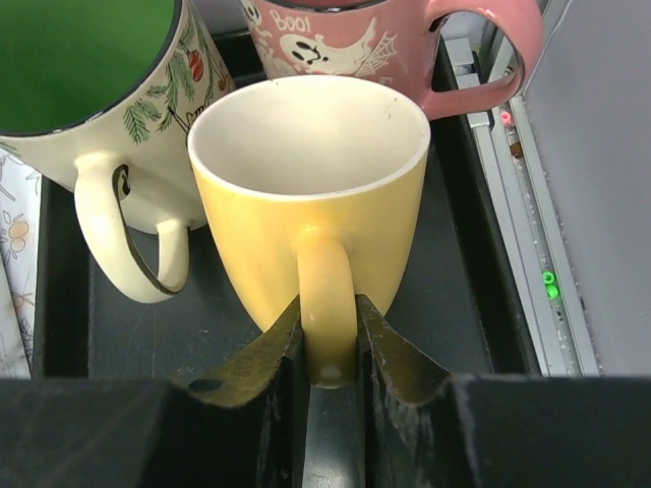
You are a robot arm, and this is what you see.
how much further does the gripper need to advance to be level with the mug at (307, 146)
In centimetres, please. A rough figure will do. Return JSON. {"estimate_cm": 7}
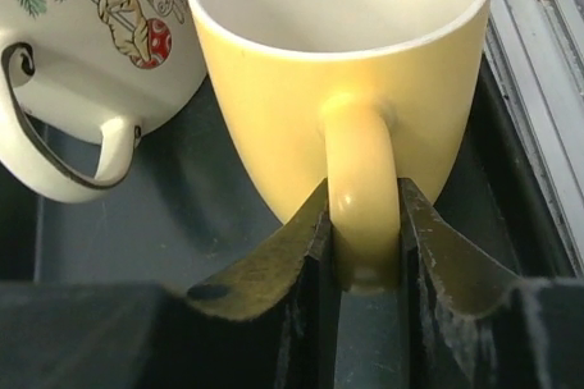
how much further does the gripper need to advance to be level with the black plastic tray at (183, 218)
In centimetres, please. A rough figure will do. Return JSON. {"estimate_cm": 4}
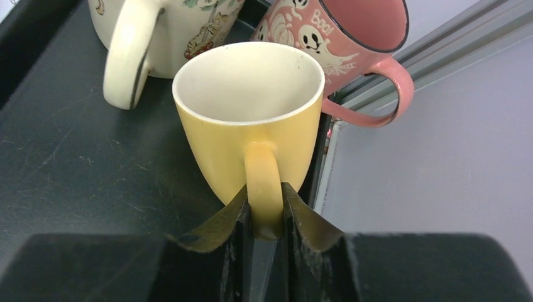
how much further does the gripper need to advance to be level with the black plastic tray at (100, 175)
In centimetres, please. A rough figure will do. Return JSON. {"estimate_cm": 3}
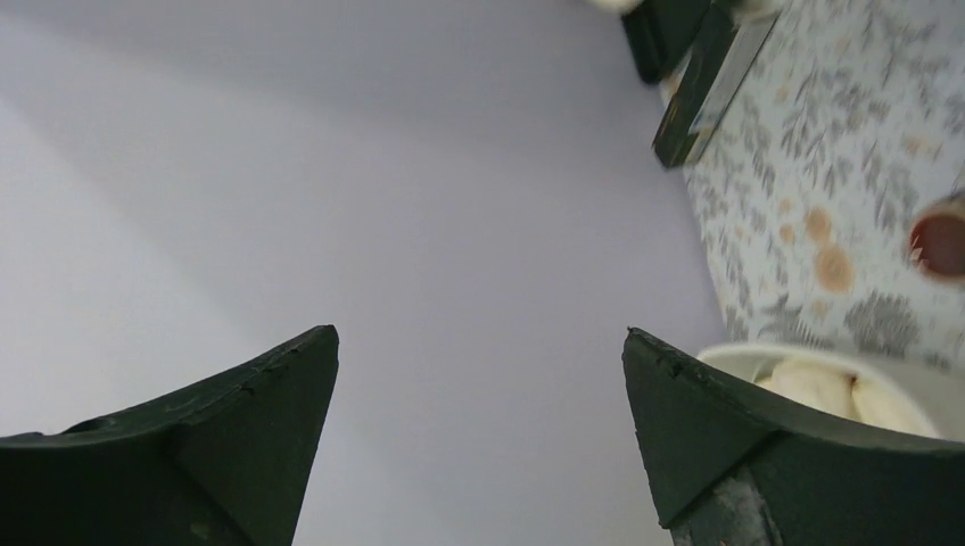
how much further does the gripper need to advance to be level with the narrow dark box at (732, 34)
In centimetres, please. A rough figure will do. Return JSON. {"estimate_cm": 35}
